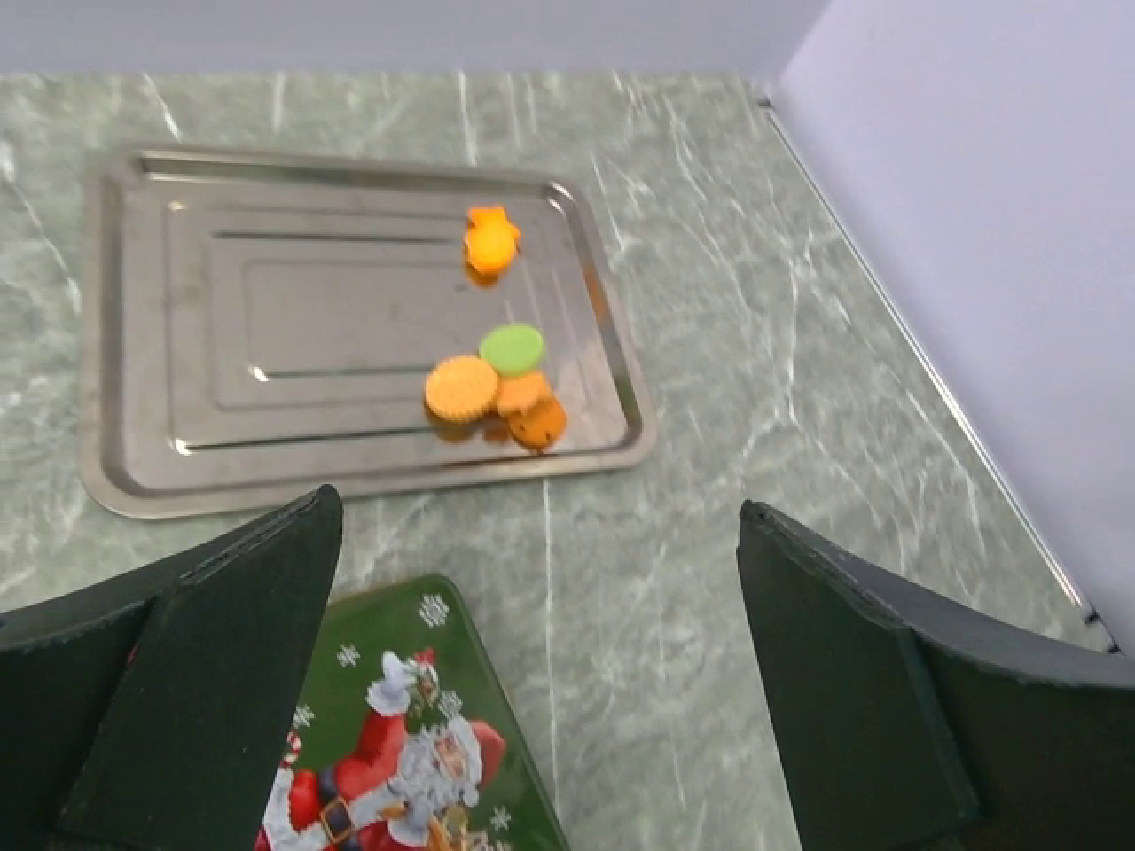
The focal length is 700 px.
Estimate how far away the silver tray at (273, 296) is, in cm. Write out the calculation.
True span: about 34.7 cm
Edges: (84, 332), (626, 332)
Span in pixels = 626 - 84 = 542 px
Depth = focal length * true span / span in pixels = 700 * 34.7 / 542 = 44.8 cm
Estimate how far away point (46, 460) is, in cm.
36.3
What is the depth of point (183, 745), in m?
0.09
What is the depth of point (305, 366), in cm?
43.4
